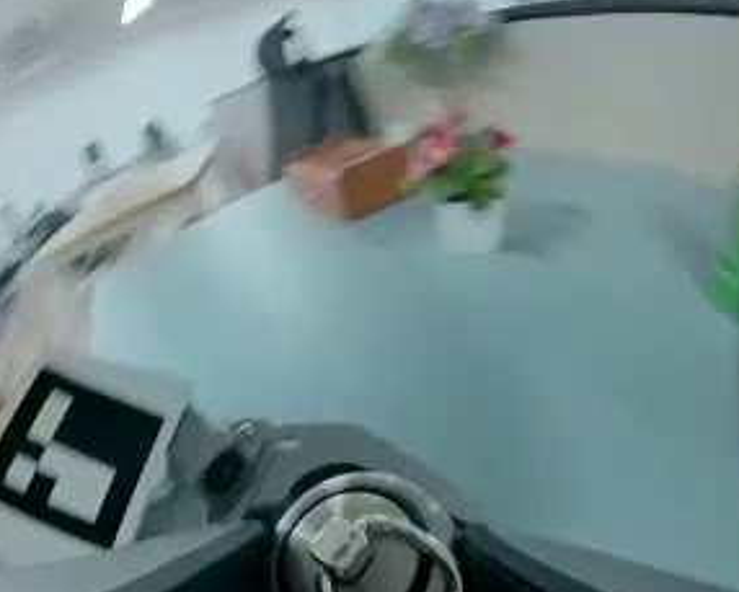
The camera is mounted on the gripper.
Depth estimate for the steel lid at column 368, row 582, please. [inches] Somewhere near 3.3 in.
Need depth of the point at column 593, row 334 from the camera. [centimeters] I'd estimate 29.3 cm.
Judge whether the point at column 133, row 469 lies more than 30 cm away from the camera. nope
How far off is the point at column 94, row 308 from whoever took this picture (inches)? About 24.1 in from the camera.
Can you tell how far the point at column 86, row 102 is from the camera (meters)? About 4.641 m.
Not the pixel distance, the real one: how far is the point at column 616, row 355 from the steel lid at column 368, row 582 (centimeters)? They're about 26.7 cm apart.
